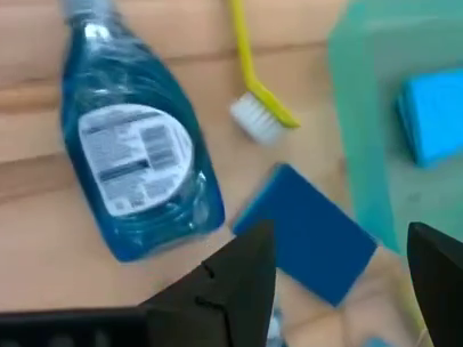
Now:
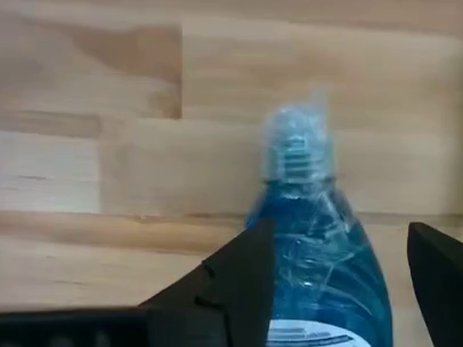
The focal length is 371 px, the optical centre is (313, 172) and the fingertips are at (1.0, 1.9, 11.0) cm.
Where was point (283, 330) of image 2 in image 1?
[106, 114]
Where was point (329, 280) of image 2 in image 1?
[129, 70]
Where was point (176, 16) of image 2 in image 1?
out of view
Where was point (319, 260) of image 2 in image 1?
[117, 58]
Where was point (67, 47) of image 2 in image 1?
out of view
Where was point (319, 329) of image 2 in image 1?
[133, 108]
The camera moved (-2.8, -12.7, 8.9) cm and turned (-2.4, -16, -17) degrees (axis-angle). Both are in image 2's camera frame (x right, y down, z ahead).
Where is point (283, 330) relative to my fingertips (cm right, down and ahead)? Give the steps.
Match in image 1: (106, 114)
Lens distortion: small
Corrected for the turn = (106, 114) rotated by (2.4, 16, 17) degrees = (249, 66)
Parallax in y = 66 - 330 = -264 px
Pixels from centre = 66 - 172 = -106 px
Depth = (focal length × move down - pixels from centre × move ahead) / parallax = (371 × (-12.7) - (-106) × 8.9) / (-264) = (-4711.7 - (-943.4)) / (-264) = -3768.3 / (-264) = 14.3 cm
Right of the camera = (x - centre x) × depth / focal length = (283 - 313) × 14.3 / 371 = -1.2 cm
Down from the camera = (y - centre y) × depth / focal length = (330 - 172) × 14.3 / 371 = 6.1 cm
From the fingertips = (right, down, depth) - fingertips = (-1.2, 6.1, 14.3) - (1.0, 1.9, 11.0) = (-2.2, 4.2, 3.3) cm
Would closing now pinch that exact spot? no
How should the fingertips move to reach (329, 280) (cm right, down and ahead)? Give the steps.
Match in image 1: (129, 70)
Lens distortion: small
Corrected for the turn = (129, 70) rotated by (2.4, 16, 17) degrees = (278, 30)
Parallax in y = 30 - 280 = -250 px
Pixels from centre = 30 - 172 = -142 px
Depth = (focal length × move down - pixels from centre × move ahead) / parallax = (371 × (-12.7) - (-142) × 8.9) / (-250) = (-4711.7 - (-1263.8)) / (-250) = -3447.9 / (-250) = 13.8 cm
Right of the camera = (x - centre x) × depth / focal length = (329 - 313) × 13.8 / 371 = 0.6 cm
Down from the camera = (y - centre y) × depth / focal length = (280 - 172) × 13.8 / 371 = 4.0 cm
From the fingertips = (right, down, depth) - fingertips = (0.6, 4.0, 13.8) - (1.0, 1.9, 11.0) = (-0.4, 2.1, 2.8) cm
Would closing now pinch that exact spot? no
